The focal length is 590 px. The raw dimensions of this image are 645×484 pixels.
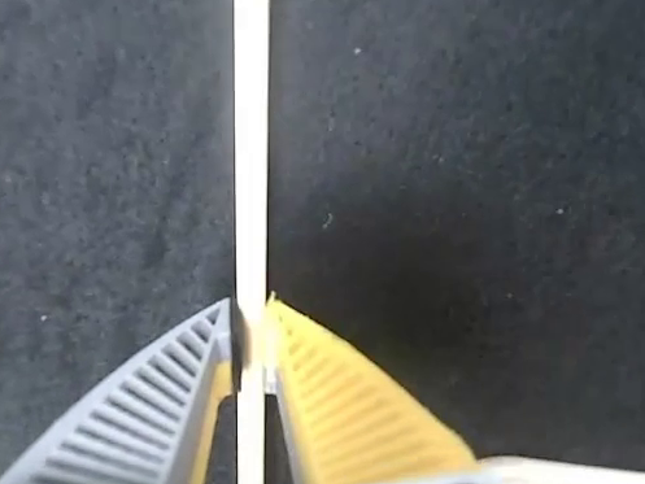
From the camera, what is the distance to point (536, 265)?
4.85 inches

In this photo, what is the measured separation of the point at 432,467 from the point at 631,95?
0.247ft

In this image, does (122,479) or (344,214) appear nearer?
(122,479)

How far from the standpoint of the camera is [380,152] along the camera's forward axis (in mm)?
113

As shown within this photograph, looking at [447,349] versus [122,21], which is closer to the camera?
[122,21]

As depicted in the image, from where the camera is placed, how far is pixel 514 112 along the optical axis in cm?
11.1

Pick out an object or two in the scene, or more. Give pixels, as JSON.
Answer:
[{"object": "single wooden chopstick", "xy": [252, 120]}]

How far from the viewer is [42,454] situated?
0.280 feet

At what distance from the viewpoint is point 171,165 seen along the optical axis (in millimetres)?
111

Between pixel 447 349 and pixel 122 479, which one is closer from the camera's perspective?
pixel 122 479

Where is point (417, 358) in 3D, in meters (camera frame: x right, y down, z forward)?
(0.020, 0.025, 0.129)

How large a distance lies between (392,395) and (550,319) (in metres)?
0.045

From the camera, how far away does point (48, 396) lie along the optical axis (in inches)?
4.96

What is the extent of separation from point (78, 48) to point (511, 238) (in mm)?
89

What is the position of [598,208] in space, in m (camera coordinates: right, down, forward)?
(0.053, -0.007, 0.119)

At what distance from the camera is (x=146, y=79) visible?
104mm

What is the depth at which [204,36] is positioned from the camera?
0.103 meters
